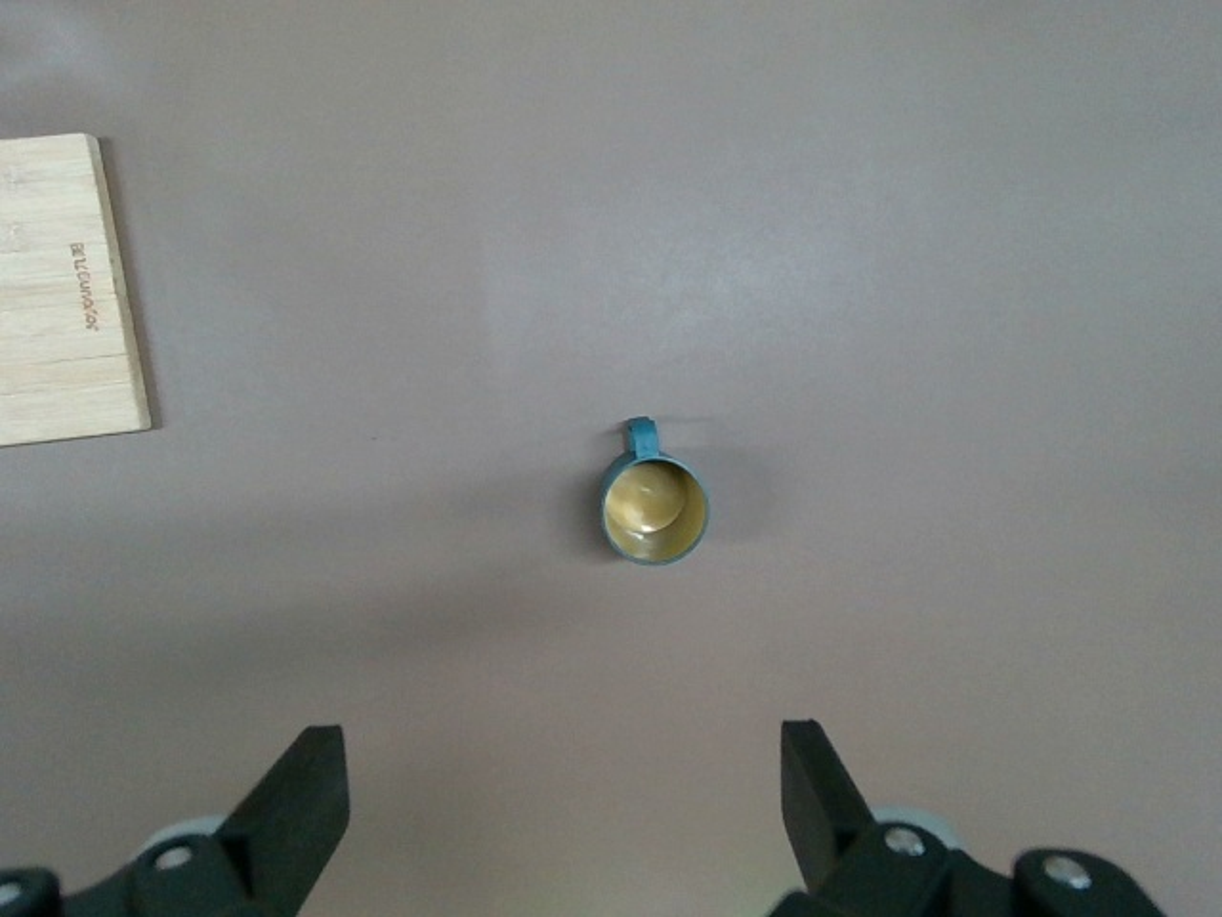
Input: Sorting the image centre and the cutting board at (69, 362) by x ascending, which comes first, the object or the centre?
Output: the object
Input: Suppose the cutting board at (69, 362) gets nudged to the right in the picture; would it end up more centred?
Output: yes
